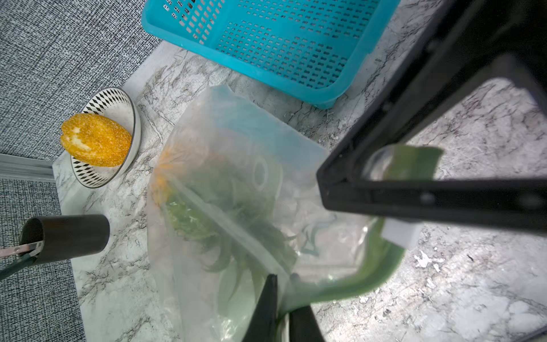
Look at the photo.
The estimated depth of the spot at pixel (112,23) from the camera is 41 cm.
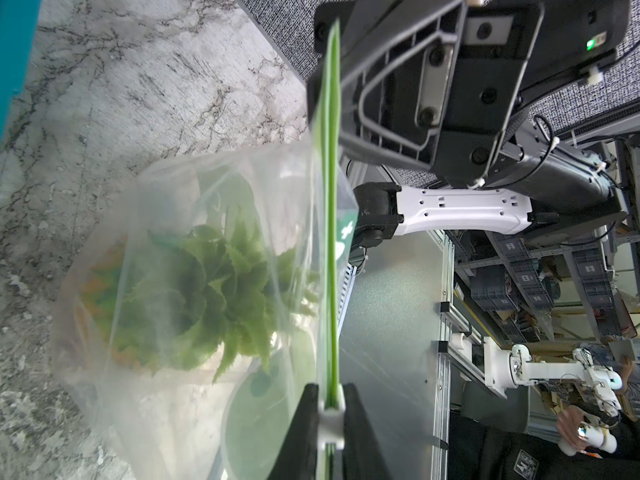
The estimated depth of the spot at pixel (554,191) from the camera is 31 cm.
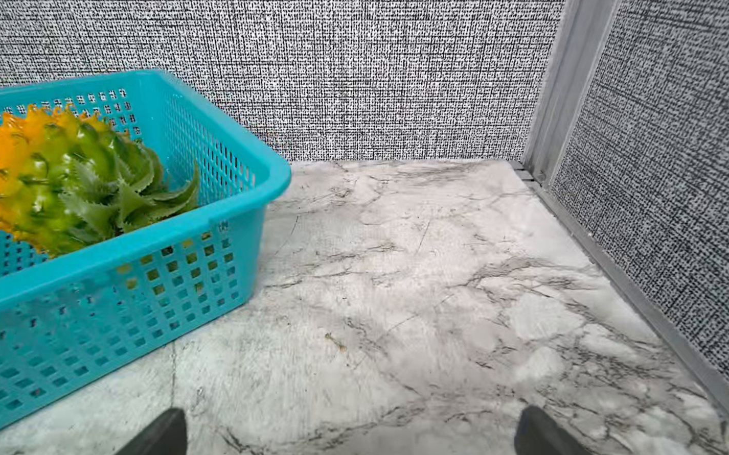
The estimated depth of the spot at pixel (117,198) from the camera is 23 cm.
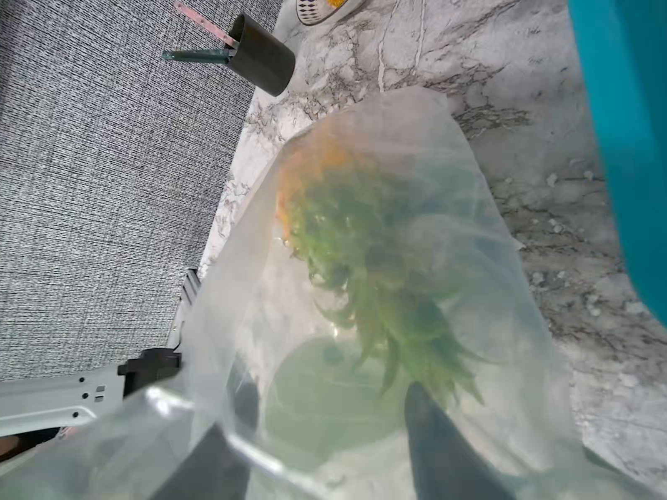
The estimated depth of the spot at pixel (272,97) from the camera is 54 cm.
